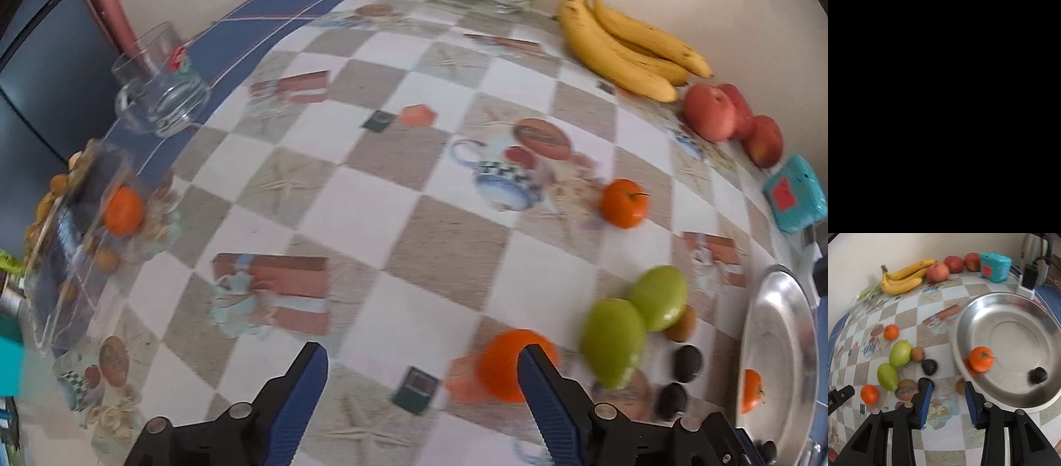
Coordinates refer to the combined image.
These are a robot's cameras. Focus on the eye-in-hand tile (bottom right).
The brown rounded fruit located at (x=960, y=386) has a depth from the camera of 0.140 m.
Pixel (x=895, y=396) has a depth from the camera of 0.170 m.
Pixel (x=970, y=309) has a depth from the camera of 0.189 m.
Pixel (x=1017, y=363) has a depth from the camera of 0.153 m.
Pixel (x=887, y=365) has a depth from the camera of 0.170 m.
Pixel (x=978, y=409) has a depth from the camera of 0.068 m.
